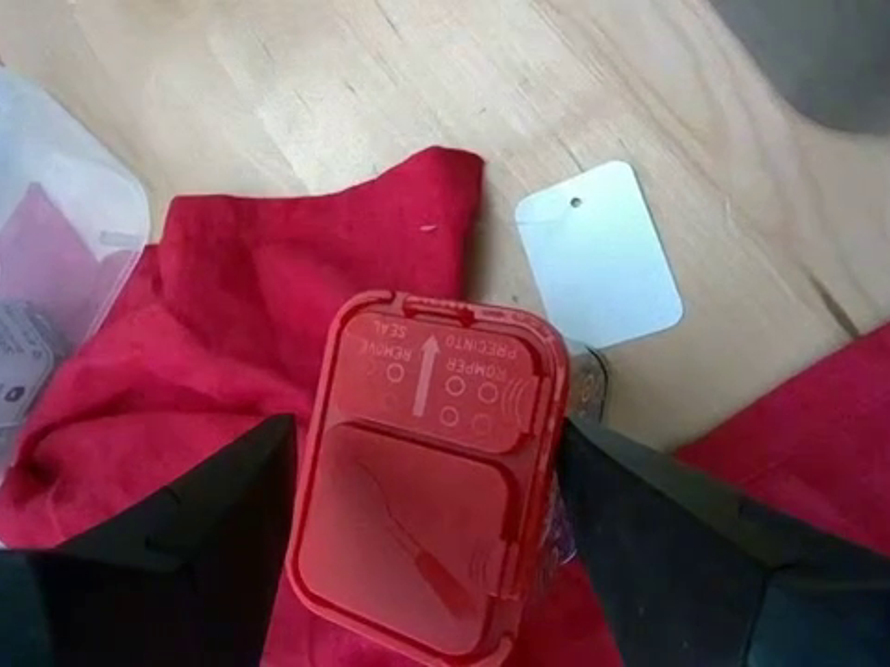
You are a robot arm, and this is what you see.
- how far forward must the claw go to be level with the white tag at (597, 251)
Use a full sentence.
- Moving straight along its axis, the tool tip reaches the level of the white tag at (597, 251) after 3.0 in.
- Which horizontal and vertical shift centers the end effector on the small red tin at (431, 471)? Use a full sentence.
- Pointing the fingers straight at the small red tin at (431, 471) calls for a shift of 0.1 in right and 0.1 in down.
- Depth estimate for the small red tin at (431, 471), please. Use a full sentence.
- From where the picture was taken, the small red tin at (431, 471) is about 4.1 in away.
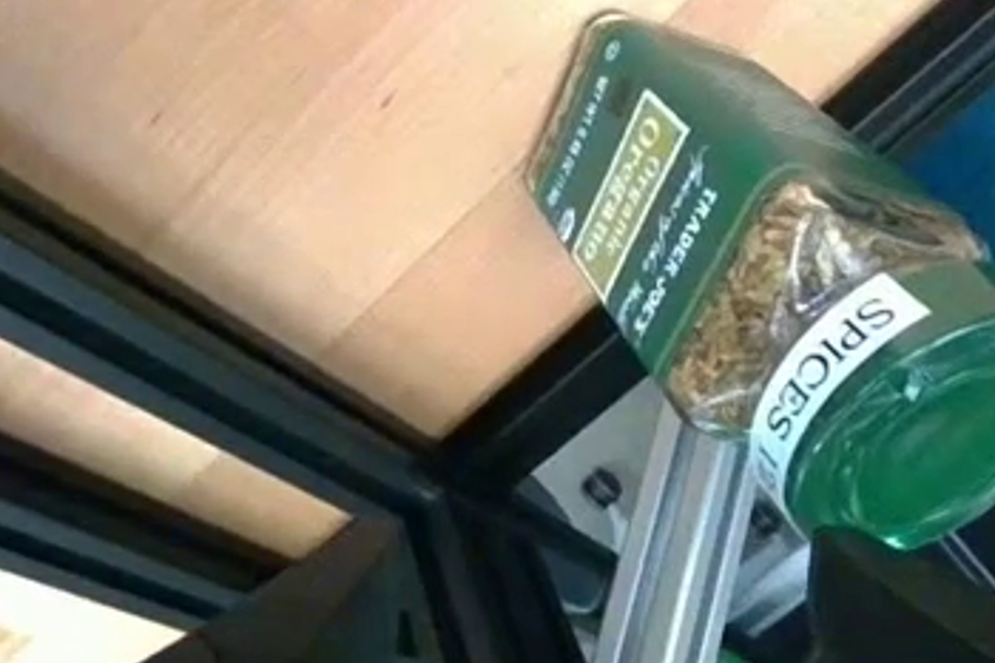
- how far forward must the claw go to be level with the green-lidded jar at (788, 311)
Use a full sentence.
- Moving straight along its axis, the tool tip reaches the level of the green-lidded jar at (788, 311) after 1.1 in.
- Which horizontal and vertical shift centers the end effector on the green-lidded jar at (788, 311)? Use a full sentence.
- Pointing the fingers straight at the green-lidded jar at (788, 311) calls for a shift of 1.2 in right and 1.0 in up.
